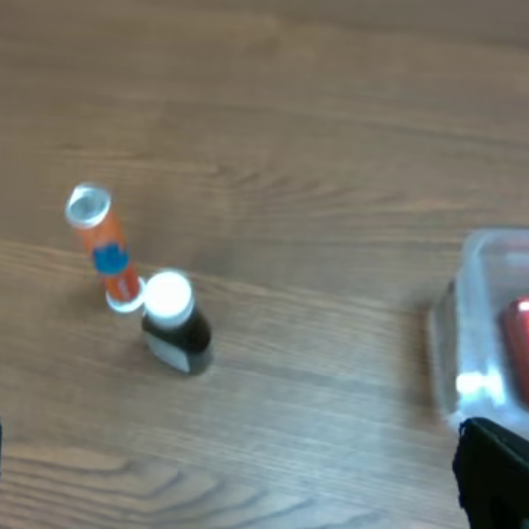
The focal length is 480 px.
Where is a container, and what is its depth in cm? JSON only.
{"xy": [520, 262], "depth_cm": 35.4}
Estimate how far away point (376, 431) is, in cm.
36.2
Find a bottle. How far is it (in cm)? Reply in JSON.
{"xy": [177, 329], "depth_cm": 31.2}
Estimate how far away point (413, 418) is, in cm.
36.6
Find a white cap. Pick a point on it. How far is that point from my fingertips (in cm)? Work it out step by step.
Where the fingertips would meet: pixel (222, 435), depth ≈ 9.5 cm
White cap: pixel (168, 294), depth ≈ 29.5 cm
Forward = object depth − fingertip depth = 29.5 − 9.5 = 20.0 cm
Right of the fingertips ≈ -3.6 cm
Down from the fingertips ≈ -1.6 cm
Straight-line distance = √(forward² + right² + down²) = √(20.0² + (-3.6)² + (-1.6)²) = 20.4 cm
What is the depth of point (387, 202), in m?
0.461
